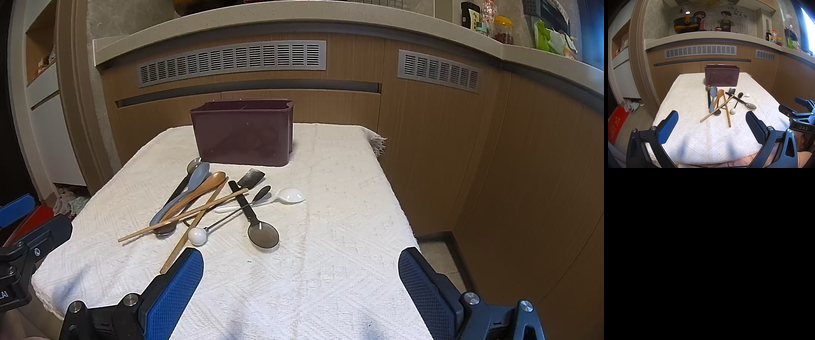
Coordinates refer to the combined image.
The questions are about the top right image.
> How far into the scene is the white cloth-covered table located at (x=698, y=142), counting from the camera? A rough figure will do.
0.17 meters.
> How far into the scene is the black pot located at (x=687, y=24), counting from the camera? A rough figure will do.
0.56 meters.
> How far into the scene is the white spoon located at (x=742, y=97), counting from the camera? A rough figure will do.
0.35 meters.
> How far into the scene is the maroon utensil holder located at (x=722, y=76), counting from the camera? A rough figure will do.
0.41 meters.
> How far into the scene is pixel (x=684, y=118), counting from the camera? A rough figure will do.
0.25 meters.
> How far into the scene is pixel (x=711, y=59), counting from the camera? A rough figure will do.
0.61 meters.
